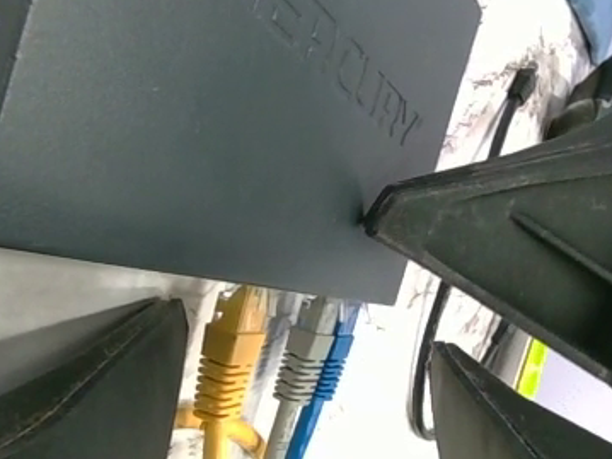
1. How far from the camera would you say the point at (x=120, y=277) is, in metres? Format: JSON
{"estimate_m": 0.136}
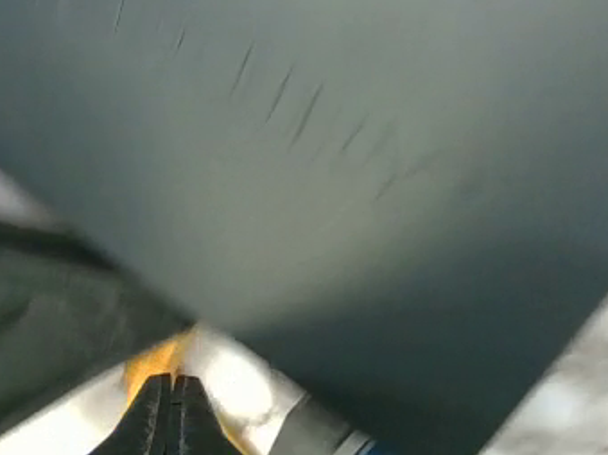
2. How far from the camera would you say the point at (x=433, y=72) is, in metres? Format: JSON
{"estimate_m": 0.113}
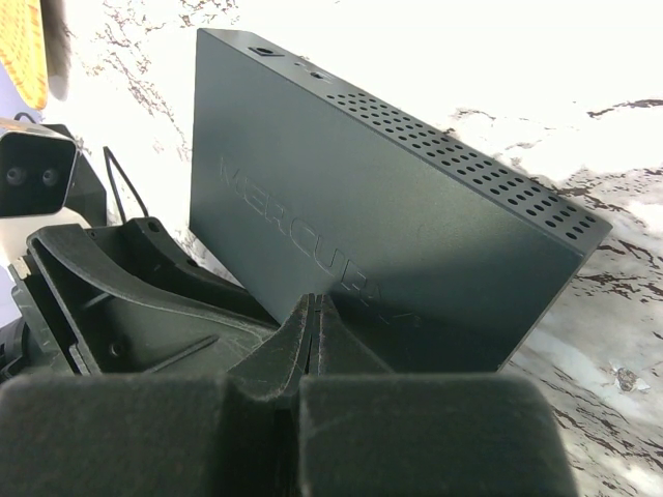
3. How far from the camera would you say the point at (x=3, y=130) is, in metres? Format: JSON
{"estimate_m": 0.180}
